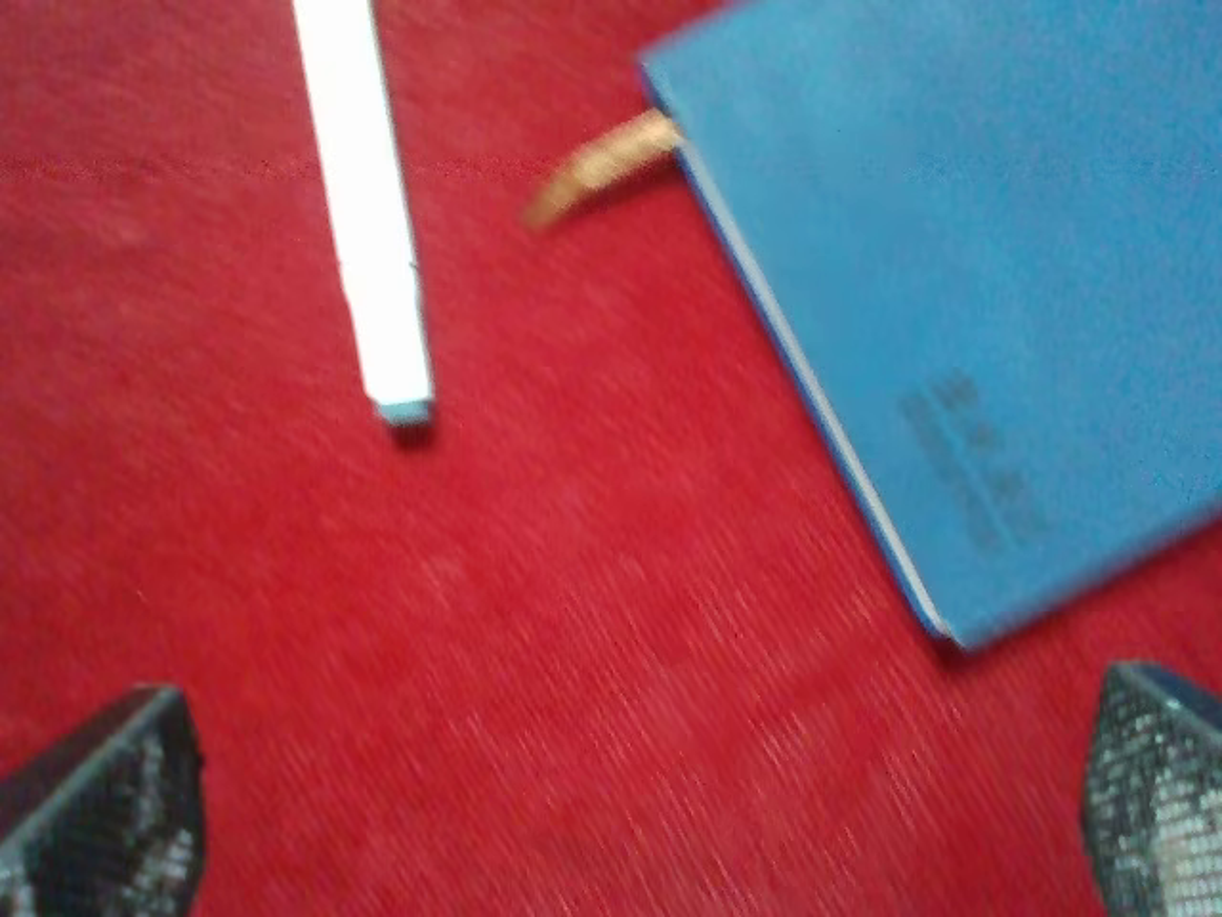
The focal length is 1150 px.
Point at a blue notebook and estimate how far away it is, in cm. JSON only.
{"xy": [955, 251], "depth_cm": 26.7}
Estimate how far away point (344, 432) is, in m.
0.28
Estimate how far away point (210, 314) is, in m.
0.28
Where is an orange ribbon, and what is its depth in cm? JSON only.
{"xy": [602, 161], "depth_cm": 28.1}
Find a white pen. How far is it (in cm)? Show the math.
Pixel: (367, 213)
Edge pixels: (329, 216), (406, 202)
Apparent size = sqrt((406 - 329)**2 + (216 - 202)**2) = 78 px
Actual size ~ 1.9 cm
Distance from the camera = focal length * actual size / apparent size = 1150 * 1.9 / 78 = 28.0 cm
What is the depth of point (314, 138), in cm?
29.1
